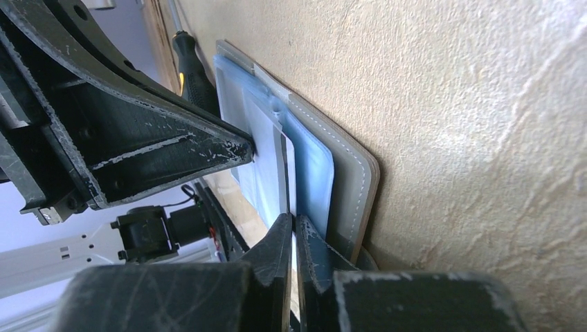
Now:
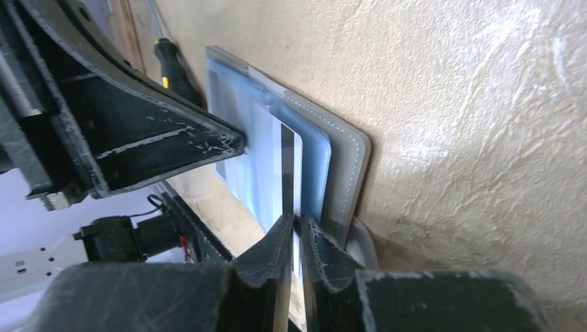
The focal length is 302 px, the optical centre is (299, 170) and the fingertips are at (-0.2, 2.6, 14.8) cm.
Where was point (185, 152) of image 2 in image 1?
[188, 160]
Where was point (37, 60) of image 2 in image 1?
[21, 68]
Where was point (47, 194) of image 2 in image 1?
[40, 209]
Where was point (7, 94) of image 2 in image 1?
out of view
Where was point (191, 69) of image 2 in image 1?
[208, 63]
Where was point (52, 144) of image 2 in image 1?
[47, 155]
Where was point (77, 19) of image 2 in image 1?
[69, 19]
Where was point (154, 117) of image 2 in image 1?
[152, 123]
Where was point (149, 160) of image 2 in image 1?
[151, 168]
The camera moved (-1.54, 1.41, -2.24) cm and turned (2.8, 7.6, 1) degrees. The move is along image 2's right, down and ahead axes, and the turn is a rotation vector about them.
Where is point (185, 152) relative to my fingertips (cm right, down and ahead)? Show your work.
In image 1: (188, 160)
Lens distortion: small
Corrected for the turn = (188, 160) rotated by (-2.8, -7.6, -1) degrees = (140, 177)
Disparity in x = 140 - 185 = -45 px
Pixels from centre = 140 - 299 = -159 px
Depth = (focal length · move right - pixels from centre · move ahead) / disparity = (302 · (-1.54) - (-159) · (-2.24)) / (-45) = (-465.08 - 356.16) / (-45) = -821.24 / (-45) = 18.2 cm
Right of the camera = (x - centre x) · depth / focal length = (185 - 299) · 18.2 / 302 = -6.9 cm
Down from the camera = (y - centre y) · depth / focal length = (152 - 170) · 18.2 / 302 = -1.1 cm
Offset = (right, down, depth) - fingertips = (-6.9, -1.1, 18.2) - (-0.2, 2.6, 14.8) = (-6.7, -3.7, 3.4) cm
Between the fingers? no
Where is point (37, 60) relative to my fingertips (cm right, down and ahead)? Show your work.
In image 1: (21, 68)
Lens distortion: small
Corrected for the turn = (21, 68) rotated by (-2.8, -7.6, -1) degrees = (-60, 76)
Disparity in x = -60 - 37 = -97 px
Pixels from centre = -60 - 299 = -359 px
Depth = (focal length · move right - pixels from centre · move ahead) / disparity = (302 · (-1.54) - (-359) · (-2.24)) / (-97) = (-465.08 - 804.16) / (-97) = -1269.24 / (-97) = 13.1 cm
Right of the camera ≈ -11.6 cm
Down from the camera ≈ -4.8 cm
Offset = (right, down, depth) - fingertips = (-11.6, -4.8, 13.1) - (-0.2, 2.6, 14.8) = (-11.4, -7.4, -1.7) cm
Between the fingers? no
